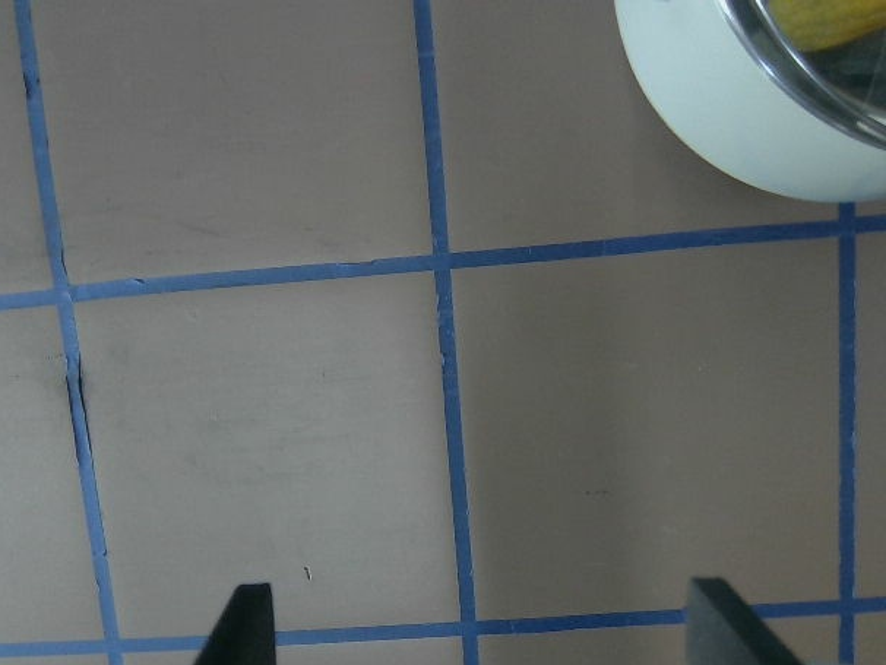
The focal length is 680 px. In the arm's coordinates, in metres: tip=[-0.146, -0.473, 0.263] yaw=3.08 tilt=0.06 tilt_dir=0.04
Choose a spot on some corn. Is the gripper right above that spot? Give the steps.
Corn: pixel (816, 25)
Where the gripper would land: (467, 398)
Gap right in the picture ≈ 0.167 m
Gap up in the picture ≈ 0.195 m
Picture right, in the arm's axes = (cos(yaw), sin(yaw)) = (cos(3.08), sin(3.08)) = (-0.998, 0.062)
Picture up, in the arm's axes = (-sin(yaw), cos(yaw)) = (-0.062, -0.998)
Move = gap right × picture right + gap up × picture up = 0.167 × (-0.998, 0.062) + 0.195 × (-0.062, -0.998) = (-0.179, -0.184) m
Goal = tip + move = (-0.146, -0.473) + (-0.179, -0.184) = (-0.325, -0.657) m
Distance to move = √((-0.179)² + (-0.184)²) = 0.257 m
Lined up (within 0.02 m)? 0.257 ≥ 0.02, so no
